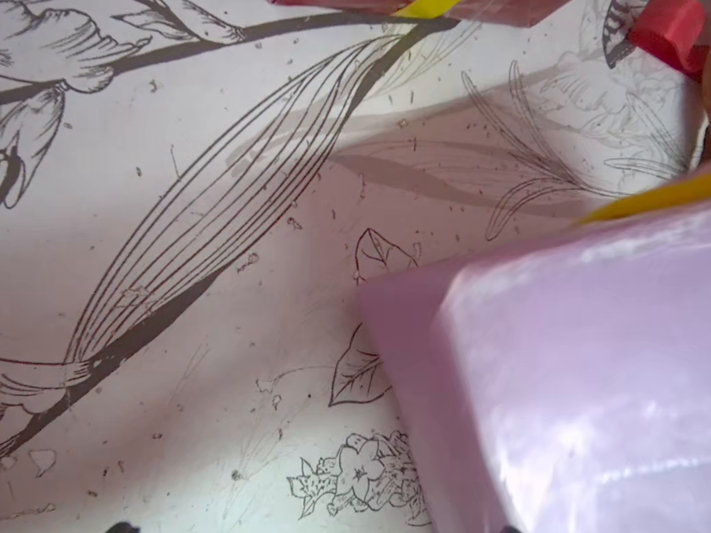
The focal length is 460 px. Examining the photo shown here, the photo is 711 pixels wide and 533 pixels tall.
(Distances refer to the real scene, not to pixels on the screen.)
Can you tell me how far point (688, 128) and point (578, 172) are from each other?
8.6 cm

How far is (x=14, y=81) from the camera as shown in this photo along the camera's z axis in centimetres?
14.7

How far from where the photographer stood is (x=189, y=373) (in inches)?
5.97

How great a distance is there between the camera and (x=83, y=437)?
0.447ft

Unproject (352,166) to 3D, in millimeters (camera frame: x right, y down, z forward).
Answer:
(-2, -38, 190)

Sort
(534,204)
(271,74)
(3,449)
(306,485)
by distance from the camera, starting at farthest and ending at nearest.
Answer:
(534,204), (271,74), (306,485), (3,449)

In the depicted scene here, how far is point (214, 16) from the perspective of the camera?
17.8cm

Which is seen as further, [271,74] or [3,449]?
[271,74]

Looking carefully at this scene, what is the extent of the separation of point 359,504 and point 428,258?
95 millimetres

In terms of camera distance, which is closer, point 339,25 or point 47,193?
point 47,193

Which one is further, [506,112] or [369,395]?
[506,112]

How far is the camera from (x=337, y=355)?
17.3 cm

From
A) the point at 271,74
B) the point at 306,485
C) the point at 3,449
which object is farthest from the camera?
the point at 271,74

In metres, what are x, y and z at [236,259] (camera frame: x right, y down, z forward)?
(-0.044, -0.002, 0.165)

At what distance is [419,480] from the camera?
0.172 metres

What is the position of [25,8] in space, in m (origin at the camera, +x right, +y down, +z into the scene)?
(-0.113, -0.082, 0.152)

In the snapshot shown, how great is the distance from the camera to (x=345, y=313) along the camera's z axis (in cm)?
17.8

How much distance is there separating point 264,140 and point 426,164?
7.0 cm

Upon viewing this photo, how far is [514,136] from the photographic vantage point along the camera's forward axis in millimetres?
224

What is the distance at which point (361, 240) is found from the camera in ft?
0.610

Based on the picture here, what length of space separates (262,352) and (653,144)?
0.229m

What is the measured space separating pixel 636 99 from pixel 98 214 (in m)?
0.265

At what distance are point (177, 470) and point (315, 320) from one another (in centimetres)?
6.7
